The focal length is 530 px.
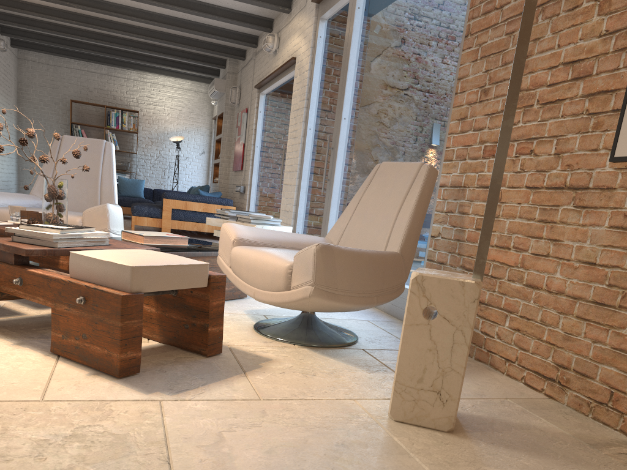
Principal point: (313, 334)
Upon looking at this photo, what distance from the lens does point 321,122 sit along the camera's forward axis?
552 cm

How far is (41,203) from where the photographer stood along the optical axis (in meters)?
4.14

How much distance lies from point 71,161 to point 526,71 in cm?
338

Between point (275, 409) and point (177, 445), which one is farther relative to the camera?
point (275, 409)

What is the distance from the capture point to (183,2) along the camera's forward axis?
6.79m

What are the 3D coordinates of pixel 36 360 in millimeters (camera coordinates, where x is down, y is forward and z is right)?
(99, 1999, -1037)

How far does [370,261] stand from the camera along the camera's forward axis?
2465 millimetres

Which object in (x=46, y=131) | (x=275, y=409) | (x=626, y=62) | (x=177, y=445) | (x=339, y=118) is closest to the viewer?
(x=177, y=445)

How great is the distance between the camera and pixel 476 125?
288 centimetres

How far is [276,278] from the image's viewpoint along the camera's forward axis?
8.21 feet

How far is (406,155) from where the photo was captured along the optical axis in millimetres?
3803

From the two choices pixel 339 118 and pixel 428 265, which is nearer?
pixel 428 265

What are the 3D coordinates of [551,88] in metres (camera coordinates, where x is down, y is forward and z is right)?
(-1.10, 2.38, 1.06)

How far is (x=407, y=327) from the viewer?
177cm

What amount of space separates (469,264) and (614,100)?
1.03 metres

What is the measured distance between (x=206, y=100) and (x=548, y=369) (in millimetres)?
11525

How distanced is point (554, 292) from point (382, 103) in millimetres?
2524

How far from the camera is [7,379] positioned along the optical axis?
1.79m

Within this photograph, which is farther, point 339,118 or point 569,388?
point 339,118

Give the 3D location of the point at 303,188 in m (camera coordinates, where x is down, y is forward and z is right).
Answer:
(-1.61, 5.89, -0.11)

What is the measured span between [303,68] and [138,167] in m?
7.15

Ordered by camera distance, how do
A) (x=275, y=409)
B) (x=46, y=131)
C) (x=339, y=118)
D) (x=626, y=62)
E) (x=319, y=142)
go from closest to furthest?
1. (x=275, y=409)
2. (x=626, y=62)
3. (x=339, y=118)
4. (x=319, y=142)
5. (x=46, y=131)

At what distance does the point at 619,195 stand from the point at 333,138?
339 cm
